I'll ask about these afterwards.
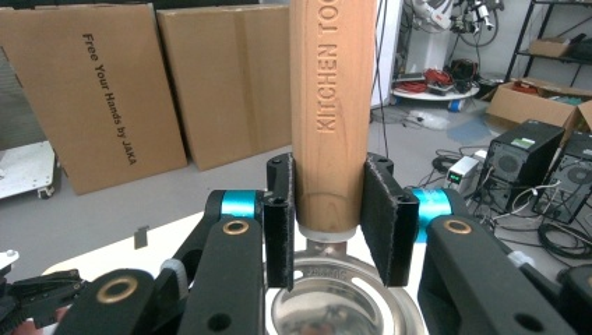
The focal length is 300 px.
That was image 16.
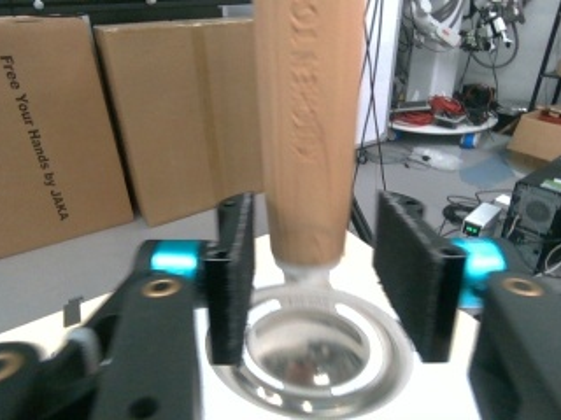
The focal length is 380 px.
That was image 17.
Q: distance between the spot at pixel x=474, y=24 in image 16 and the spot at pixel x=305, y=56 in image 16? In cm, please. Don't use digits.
two hundred ninety-four centimetres
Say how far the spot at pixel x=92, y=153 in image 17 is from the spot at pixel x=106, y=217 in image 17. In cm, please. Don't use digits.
thirty-two centimetres
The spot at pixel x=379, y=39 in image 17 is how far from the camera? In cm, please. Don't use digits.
two hundred eighteen centimetres
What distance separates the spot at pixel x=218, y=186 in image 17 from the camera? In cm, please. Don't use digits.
one hundred ninety-one centimetres
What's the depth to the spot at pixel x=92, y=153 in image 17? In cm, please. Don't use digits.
one hundred sixty centimetres
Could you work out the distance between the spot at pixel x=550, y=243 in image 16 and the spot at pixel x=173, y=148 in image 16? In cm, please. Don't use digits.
one hundred ninety-three centimetres
